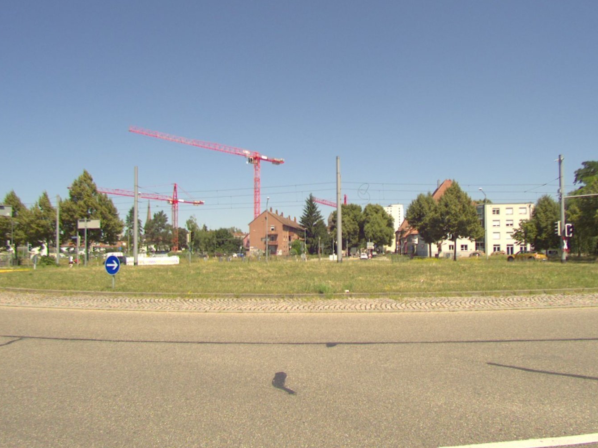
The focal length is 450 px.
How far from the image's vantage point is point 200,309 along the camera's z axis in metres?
10.1

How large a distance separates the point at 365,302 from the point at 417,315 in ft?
5.55

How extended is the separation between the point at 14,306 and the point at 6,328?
12.0 ft

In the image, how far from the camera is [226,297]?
1181 centimetres

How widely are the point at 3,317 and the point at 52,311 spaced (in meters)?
1.00

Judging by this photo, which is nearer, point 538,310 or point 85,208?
point 538,310

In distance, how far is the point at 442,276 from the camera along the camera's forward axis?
17462 millimetres

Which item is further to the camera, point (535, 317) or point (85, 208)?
point (85, 208)

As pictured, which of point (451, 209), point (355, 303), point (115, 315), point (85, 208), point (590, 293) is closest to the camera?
point (115, 315)

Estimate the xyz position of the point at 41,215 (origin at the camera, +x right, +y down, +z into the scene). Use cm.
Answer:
(-4339, -143, 7506)

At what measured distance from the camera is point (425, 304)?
10.2 m

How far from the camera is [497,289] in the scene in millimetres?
12242

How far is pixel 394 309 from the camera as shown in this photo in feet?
31.8

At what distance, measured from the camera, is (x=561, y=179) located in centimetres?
3597

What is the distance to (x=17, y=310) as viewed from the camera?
1080 centimetres

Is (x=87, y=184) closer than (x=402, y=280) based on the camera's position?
No

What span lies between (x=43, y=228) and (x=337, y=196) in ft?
197

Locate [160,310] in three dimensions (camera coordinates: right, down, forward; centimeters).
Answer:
(-320, 193, 1021)

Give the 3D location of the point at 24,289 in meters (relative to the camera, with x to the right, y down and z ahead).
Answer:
(-9.03, 2.09, 14.59)

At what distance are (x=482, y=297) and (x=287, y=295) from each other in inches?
198

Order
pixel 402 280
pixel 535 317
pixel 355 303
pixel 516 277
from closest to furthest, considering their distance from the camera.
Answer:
pixel 535 317 < pixel 355 303 < pixel 402 280 < pixel 516 277

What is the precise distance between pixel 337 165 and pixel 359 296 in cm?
2567

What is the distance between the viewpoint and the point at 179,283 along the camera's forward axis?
49.6ft
